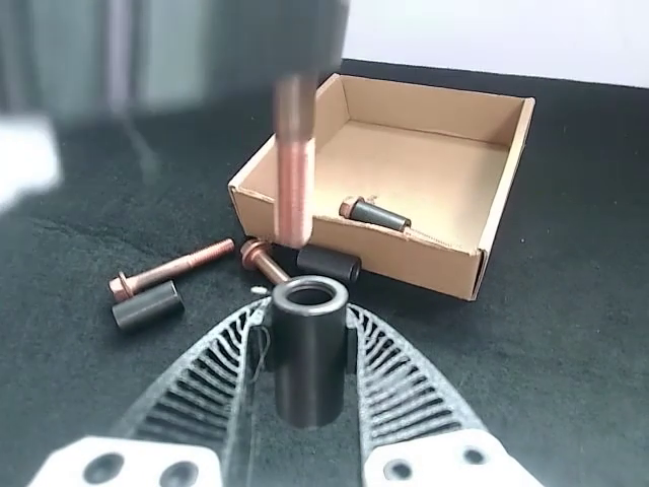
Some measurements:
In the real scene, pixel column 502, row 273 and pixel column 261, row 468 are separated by 174 mm, point to point.
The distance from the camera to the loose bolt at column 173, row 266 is 291 mm.
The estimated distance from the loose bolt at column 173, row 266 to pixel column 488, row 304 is 191 mm.
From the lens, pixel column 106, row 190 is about 401 mm away.
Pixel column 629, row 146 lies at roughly 359 mm from the camera.
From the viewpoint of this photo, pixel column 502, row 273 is 279 mm away.
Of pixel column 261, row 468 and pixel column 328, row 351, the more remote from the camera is pixel column 261, row 468.
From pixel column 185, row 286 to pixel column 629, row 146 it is 348 mm.
